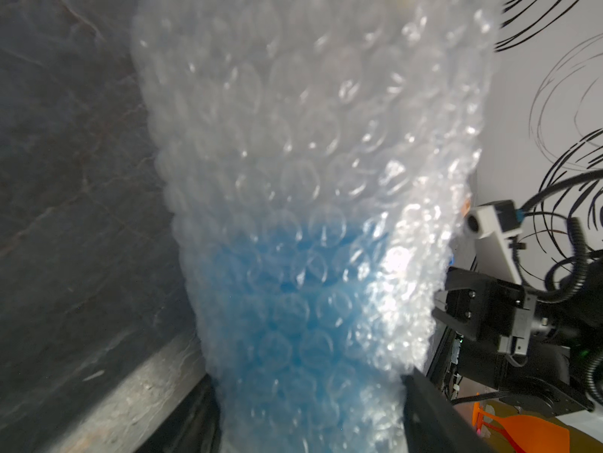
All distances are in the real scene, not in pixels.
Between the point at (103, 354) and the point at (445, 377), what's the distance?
44.7 centimetres

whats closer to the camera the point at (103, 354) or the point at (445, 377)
The point at (103, 354)

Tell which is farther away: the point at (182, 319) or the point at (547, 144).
The point at (547, 144)

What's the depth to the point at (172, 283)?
10.7 centimetres

